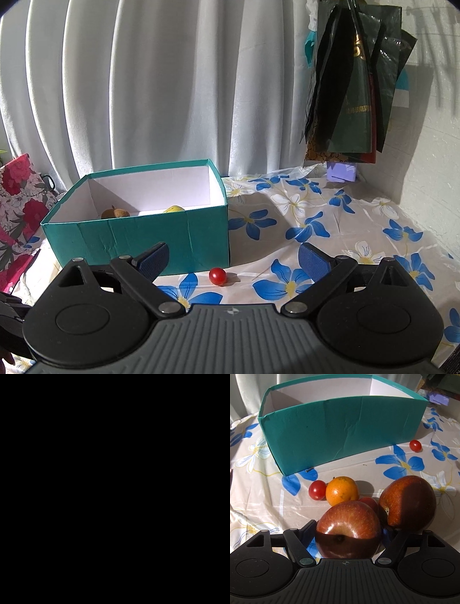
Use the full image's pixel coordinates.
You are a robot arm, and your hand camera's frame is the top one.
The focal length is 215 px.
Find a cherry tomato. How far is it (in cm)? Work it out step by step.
Location: (218, 276)
Edges: (208, 277), (228, 277)
Size in the image = 228 - 208 = 20 px
Real size ≈ 2.6 cm
Distance from the camera = focal length × real size / size in the image = 215 × 2.6 / 20 = 27.9 cm
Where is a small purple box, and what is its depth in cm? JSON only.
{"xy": [341, 171], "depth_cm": 43.7}
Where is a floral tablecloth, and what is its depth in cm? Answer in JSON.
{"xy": [316, 230], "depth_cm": 37.7}
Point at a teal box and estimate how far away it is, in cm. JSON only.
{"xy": [143, 239], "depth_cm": 25.9}
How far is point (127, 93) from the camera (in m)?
0.459
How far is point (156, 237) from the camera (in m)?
0.261
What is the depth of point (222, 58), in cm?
48.5
